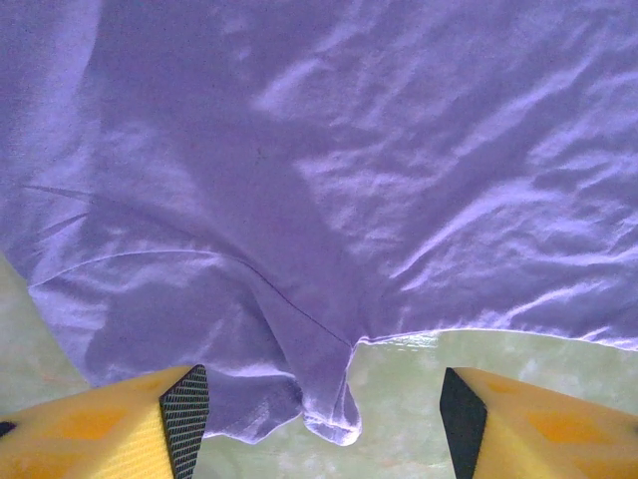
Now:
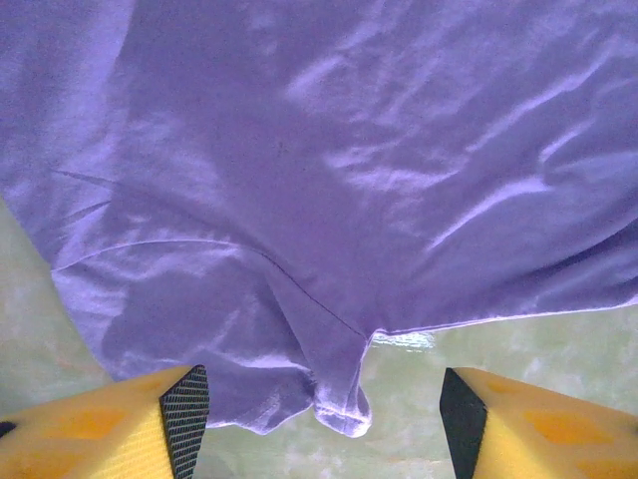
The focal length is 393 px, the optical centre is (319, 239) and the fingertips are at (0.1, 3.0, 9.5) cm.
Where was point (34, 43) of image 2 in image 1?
out of view
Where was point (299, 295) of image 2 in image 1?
[282, 304]
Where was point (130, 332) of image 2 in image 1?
[113, 344]
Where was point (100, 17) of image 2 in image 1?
[65, 26]
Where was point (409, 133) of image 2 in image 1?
[392, 135]
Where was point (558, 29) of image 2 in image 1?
[546, 24]
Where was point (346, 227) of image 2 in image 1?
[329, 233]
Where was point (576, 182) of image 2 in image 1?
[568, 186]
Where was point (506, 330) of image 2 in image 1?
[499, 333]
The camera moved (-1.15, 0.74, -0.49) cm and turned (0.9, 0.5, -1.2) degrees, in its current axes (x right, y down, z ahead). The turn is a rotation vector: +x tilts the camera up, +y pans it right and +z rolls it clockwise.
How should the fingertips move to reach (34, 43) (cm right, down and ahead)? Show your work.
In image 1: out of view, so can't triangulate
Depth by eye ~ 17.1 cm
Right of the camera = (x - centre x) * depth / focal length = (34 - 319) * 17.1 / 393 = -12.4 cm
Down from the camera = (y - centre y) * depth / focal length = (43 - 239) * 17.1 / 393 = -8.5 cm
From the fingertips = (right, down, depth) - fingertips = (-12.4, -8.5, 17.1) - (0.1, 3.0, 9.5) = (-12.5, -11.5, 7.6) cm
Would closing now pinch that exact spot? no
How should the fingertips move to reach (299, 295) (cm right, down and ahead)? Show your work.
In image 1: (282, 304)
Lens distortion: small
Without the rotation = (282, 304) rotated by (-0.9, -0.5, 1.2) degrees = (277, 310)
Shift in x = 277 - 299 = -22 px
Pixels from centre = 277 - 319 = -42 px
Depth = (focal length * move right - pixels from centre * move ahead) / shift = (393 * (-1.15) - (-42) * (-0.49)) / (-22) = (-451.95 - 20.58) / (-22) = -472.53 / (-22) = 21.5 cm
Right of the camera = (x - centre x) * depth / focal length = (299 - 319) * 21.5 / 393 = -1.1 cm
Down from the camera = (y - centre y) * depth / focal length = (295 - 239) * 21.5 / 393 = 3.1 cm
From the fingertips = (right, down, depth) - fingertips = (-1.1, 3.1, 21.5) - (0.1, 3.0, 9.5) = (-1.2, 0.1, 12.0) cm
Would closing now pinch that exact spot? no
